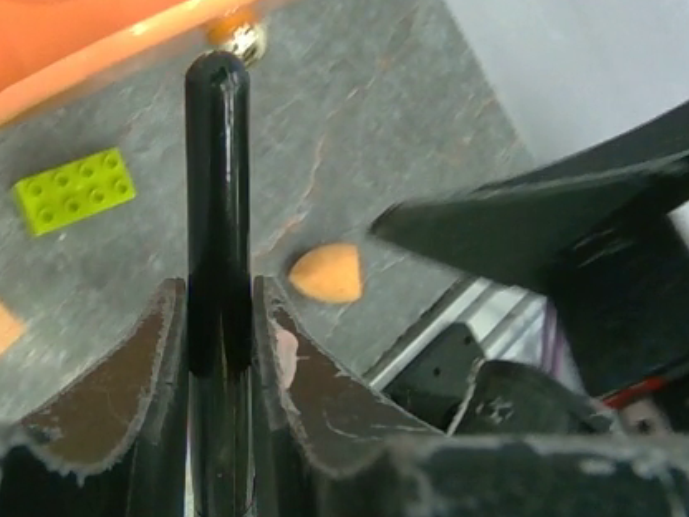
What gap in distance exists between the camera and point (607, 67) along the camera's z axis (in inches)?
24.39

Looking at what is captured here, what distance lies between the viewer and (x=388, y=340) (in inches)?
21.26

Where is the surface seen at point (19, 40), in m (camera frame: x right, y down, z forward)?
(-0.113, -0.076, 0.231)

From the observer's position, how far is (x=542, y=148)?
2.312ft

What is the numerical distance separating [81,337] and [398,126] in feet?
0.973

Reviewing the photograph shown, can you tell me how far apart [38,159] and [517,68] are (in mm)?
449

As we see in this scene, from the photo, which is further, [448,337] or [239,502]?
[448,337]

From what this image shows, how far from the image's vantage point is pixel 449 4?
0.623 metres

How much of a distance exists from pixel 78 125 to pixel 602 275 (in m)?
0.308

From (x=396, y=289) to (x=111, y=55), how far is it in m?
0.375

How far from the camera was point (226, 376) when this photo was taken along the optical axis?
0.125m

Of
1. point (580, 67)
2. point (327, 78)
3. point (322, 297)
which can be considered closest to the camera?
point (322, 297)

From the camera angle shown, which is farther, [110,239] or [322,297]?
[322,297]

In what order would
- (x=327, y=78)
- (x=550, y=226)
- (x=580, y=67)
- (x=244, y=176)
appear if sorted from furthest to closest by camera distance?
1. (x=580, y=67)
2. (x=327, y=78)
3. (x=550, y=226)
4. (x=244, y=176)

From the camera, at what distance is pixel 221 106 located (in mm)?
114

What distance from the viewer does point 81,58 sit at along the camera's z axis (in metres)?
0.196

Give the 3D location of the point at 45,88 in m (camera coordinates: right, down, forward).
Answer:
(-0.089, -0.050, 0.199)

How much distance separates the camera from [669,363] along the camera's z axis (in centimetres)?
22.2

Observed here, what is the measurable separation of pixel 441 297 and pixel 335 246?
127 millimetres

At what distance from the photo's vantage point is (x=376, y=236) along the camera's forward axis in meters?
0.219

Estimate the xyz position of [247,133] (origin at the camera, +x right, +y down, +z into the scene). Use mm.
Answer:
(-17, -22, 122)

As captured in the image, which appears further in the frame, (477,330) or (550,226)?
(477,330)

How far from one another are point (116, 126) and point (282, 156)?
4.83 inches
